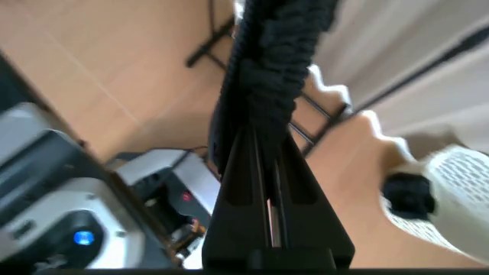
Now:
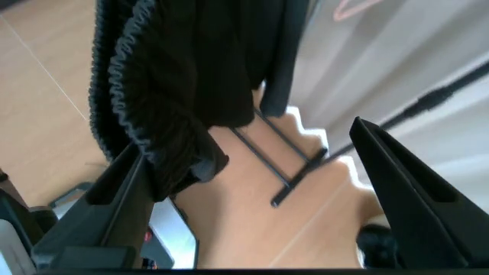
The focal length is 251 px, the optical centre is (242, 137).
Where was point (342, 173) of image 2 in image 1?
[364, 126]
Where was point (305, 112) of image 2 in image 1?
[325, 70]
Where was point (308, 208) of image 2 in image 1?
[332, 162]
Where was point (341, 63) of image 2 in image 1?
[366, 11]
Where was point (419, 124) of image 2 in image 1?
[448, 70]
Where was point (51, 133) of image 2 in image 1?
[79, 109]
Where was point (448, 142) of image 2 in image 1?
[481, 86]
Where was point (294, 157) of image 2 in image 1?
[316, 115]
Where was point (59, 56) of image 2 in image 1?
[73, 31]
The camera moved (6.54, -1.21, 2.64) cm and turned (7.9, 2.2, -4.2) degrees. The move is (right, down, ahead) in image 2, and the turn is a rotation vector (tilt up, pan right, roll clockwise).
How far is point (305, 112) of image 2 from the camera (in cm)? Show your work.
Match in image 1: (325, 70)
Lens distortion: small
Without the rotation = (325, 70) rotated by (-7.9, -2.2, 4.2) degrees = (316, 112)
Shift in x = 316 - 305 = 11 px
Pixels from centre = 316 - 242 = 74 px
Depth = (focal length × move right - pixels from centre × move ahead) / shift = (251 × 6.54 - 74 × 2.64) / 11 = (1641.54 - 195.36) / 11 = 1446.18 / 11 = 131.5 cm
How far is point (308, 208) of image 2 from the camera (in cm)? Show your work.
Match in image 1: (332, 162)
Lens distortion: small
Without the rotation = (332, 162) rotated by (-7.9, -2.2, 4.2) degrees = (320, 203)
Shift in x = 320 - 308 = 12 px
Pixels from centre = 320 - 242 = 78 px
Depth = (focal length × move right - pixels from centre × move ahead) / shift = (251 × 6.54 - 78 × 2.64) / 12 = (1641.54 - 205.92) / 12 = 1435.62 / 12 = 119.6 cm
